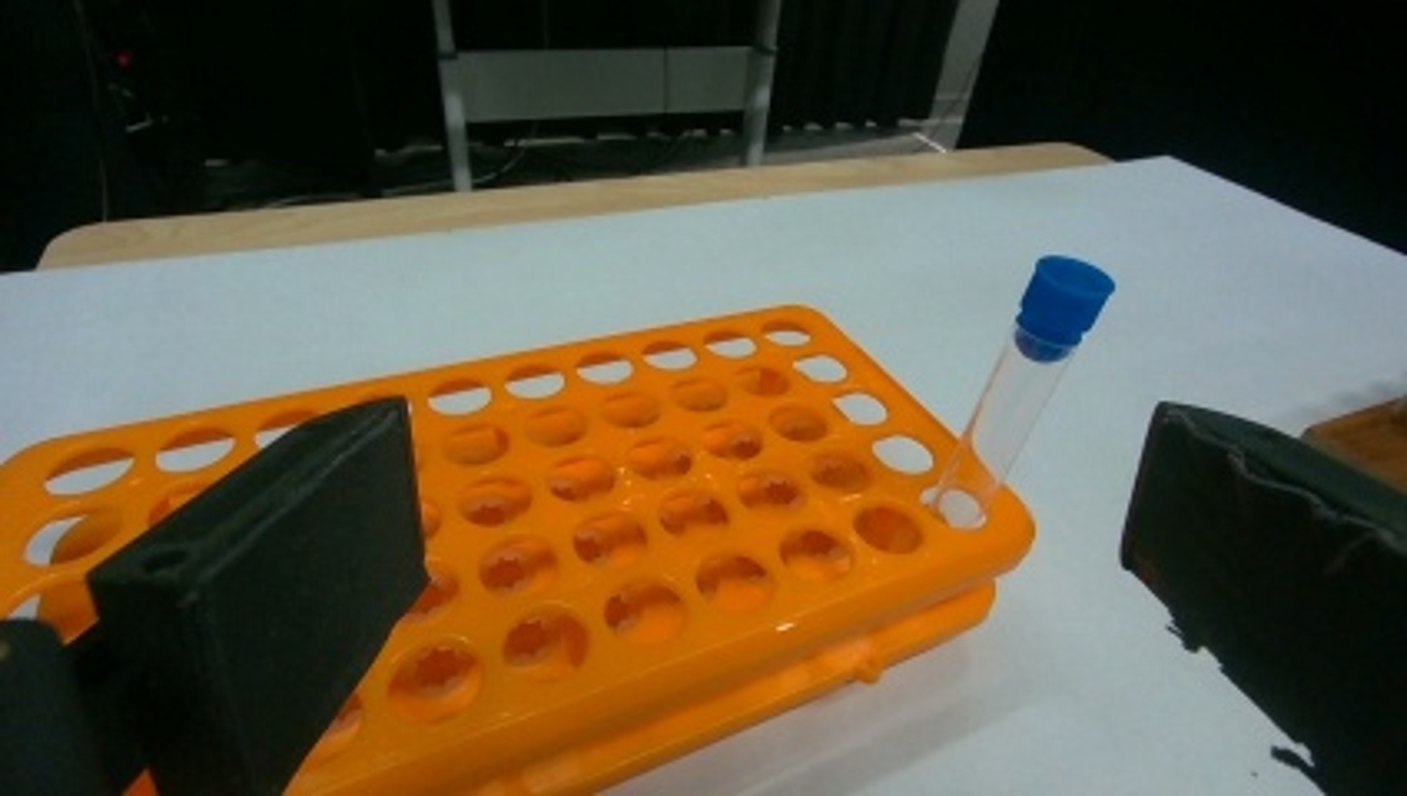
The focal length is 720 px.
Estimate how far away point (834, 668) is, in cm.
18.2
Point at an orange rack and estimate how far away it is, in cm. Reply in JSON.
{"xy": [695, 562], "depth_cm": 17.2}
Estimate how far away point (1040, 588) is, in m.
0.237
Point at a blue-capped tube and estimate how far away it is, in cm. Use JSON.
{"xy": [1066, 290], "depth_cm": 14.8}
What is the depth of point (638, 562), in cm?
17.1
